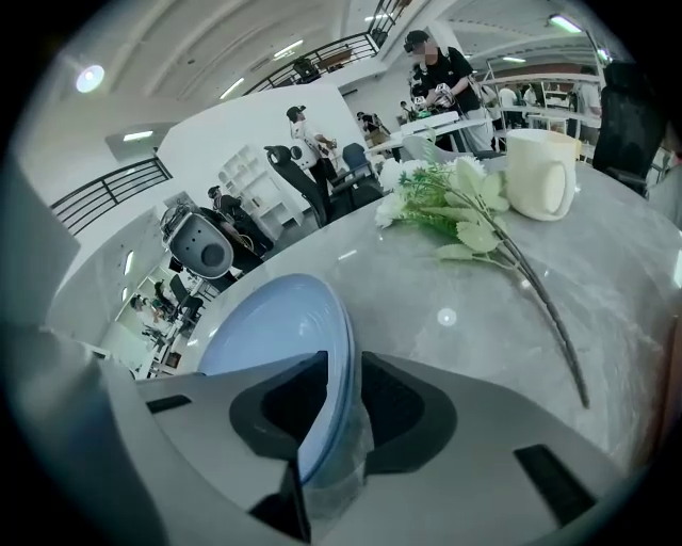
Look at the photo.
Where in the image can you see any flowers?

x=454, y=203

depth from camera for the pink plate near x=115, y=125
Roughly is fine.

I don't see the pink plate anywhere in the frame.

